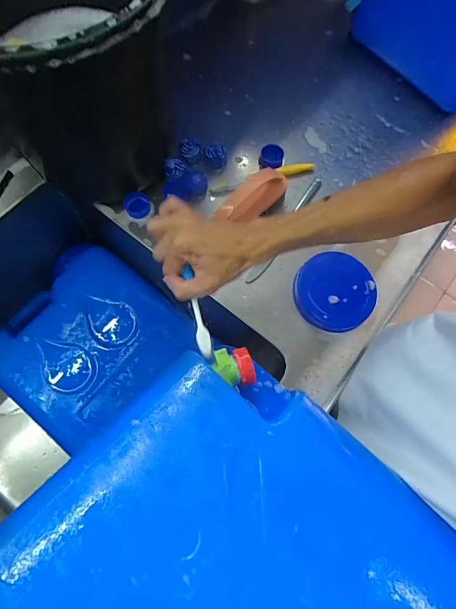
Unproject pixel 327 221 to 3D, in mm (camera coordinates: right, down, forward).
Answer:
(104, -86, 371)

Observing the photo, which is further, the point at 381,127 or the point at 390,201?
the point at 381,127

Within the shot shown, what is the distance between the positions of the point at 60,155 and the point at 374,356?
0.508 metres

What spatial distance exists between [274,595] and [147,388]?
0.400 meters

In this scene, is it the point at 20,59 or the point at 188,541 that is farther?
the point at 20,59

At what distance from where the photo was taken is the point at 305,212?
0.384 metres

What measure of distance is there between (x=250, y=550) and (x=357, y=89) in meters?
0.744

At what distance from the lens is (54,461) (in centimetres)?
72.0

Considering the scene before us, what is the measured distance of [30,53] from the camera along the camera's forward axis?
312 mm

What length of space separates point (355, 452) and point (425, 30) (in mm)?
695

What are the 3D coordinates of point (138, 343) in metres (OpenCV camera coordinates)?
(-0.162, 0.070, 0.641)

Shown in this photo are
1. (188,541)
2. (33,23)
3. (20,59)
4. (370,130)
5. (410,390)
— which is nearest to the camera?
(188,541)

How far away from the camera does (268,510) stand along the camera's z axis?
28.5 cm

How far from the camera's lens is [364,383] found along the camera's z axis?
46.1 centimetres

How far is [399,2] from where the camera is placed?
1.911 ft

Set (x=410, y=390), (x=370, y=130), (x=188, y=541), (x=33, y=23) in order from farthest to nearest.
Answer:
(x=370, y=130)
(x=33, y=23)
(x=410, y=390)
(x=188, y=541)

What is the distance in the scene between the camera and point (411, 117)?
662 millimetres

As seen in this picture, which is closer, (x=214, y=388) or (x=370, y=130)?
(x=214, y=388)

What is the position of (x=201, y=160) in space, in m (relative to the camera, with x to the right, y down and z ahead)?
(-0.045, -0.237, 0.586)

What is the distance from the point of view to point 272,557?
269 millimetres

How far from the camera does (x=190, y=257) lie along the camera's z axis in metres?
0.369

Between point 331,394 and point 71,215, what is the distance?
56.9 centimetres

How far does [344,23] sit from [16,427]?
106.8 centimetres
